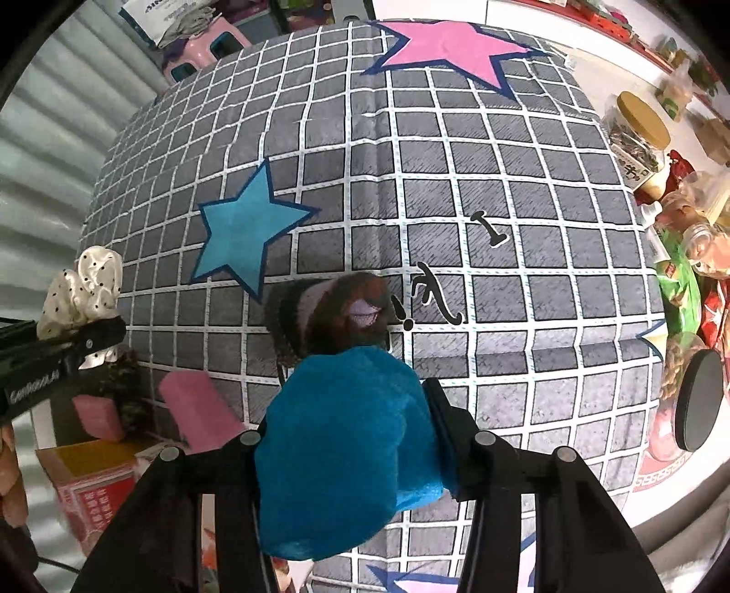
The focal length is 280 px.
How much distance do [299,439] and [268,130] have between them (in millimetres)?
286

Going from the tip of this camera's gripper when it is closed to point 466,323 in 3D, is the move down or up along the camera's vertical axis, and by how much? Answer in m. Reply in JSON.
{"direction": "up", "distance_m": 0.029}

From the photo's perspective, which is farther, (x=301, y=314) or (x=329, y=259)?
(x=329, y=259)

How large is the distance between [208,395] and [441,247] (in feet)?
0.69

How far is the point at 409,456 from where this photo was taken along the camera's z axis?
0.267 feet

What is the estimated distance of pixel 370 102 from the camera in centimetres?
21.6

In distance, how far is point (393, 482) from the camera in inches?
2.70

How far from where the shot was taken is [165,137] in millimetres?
271

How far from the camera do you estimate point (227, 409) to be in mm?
200

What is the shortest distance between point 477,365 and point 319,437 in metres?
0.14

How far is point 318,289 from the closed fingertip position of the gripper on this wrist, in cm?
6.5

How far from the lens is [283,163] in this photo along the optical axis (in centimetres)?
22.4

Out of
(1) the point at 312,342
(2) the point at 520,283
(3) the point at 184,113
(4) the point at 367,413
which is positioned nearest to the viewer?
(4) the point at 367,413

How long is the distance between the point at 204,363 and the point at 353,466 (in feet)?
0.67

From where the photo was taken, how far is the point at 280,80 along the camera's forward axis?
0.24 meters

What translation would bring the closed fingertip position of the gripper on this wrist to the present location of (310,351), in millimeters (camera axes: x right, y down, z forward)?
(-34, -14, 27)

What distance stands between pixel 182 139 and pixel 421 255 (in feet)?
1.15

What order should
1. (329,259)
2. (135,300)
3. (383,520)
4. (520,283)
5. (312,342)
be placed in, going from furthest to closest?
(135,300), (329,259), (520,283), (312,342), (383,520)

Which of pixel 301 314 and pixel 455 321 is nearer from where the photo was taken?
pixel 301 314

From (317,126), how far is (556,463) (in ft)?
0.96

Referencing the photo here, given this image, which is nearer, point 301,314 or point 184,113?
point 301,314

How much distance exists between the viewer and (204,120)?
0.26 metres

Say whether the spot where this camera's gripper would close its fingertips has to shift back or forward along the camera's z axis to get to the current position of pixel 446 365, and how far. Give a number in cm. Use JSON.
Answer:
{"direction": "forward", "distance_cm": 5.2}

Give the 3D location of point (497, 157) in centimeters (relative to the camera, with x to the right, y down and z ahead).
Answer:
(10.8, -12.9, 19.1)

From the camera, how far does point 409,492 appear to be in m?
0.08

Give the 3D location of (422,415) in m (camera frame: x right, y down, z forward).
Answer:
(0.019, 0.036, 0.093)

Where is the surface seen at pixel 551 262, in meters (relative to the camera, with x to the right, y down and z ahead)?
(0.137, -0.037, 0.176)
